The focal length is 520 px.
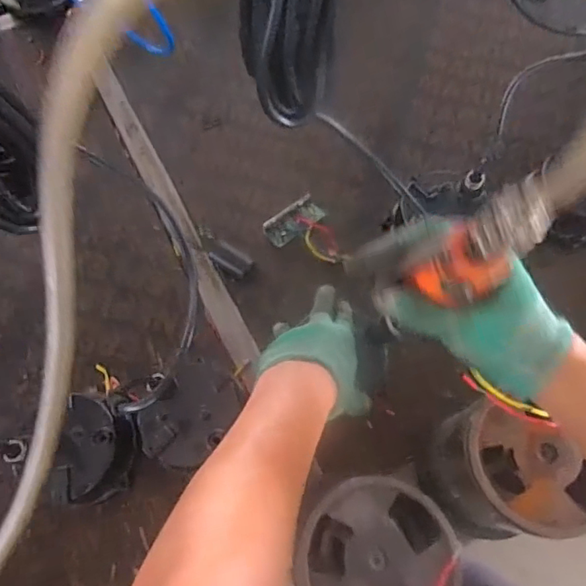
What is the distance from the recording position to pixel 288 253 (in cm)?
69.3

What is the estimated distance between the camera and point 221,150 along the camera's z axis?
30.11 inches

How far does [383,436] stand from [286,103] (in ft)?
1.306

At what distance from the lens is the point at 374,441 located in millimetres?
605

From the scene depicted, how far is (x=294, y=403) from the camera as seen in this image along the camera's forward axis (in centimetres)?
39.6

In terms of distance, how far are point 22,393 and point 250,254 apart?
32.7 cm

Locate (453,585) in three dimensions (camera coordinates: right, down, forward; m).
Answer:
(0.114, 0.208, 0.369)

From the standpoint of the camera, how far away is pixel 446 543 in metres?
0.381

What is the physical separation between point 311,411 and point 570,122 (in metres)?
0.644

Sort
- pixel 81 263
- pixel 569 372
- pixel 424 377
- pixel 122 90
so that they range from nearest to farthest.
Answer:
pixel 569 372
pixel 424 377
pixel 81 263
pixel 122 90

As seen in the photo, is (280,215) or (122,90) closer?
(280,215)

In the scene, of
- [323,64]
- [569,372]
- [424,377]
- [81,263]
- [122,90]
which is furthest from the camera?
[122,90]

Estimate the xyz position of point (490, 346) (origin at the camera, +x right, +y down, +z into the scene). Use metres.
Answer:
(0.127, 0.034, 0.335)

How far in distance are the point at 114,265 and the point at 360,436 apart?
1.257 feet

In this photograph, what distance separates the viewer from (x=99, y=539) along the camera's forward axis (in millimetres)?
574

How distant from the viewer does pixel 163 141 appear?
30.38 inches

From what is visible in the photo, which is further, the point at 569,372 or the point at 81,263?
the point at 81,263

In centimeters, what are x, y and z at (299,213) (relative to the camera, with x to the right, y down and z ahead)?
(0.9, -10.8, 70.4)

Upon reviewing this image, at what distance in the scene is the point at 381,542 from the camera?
386 mm

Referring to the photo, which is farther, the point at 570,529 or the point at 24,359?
the point at 24,359

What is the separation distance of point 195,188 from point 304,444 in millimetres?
471

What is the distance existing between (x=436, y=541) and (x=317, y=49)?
0.364 m

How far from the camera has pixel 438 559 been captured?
0.378 metres
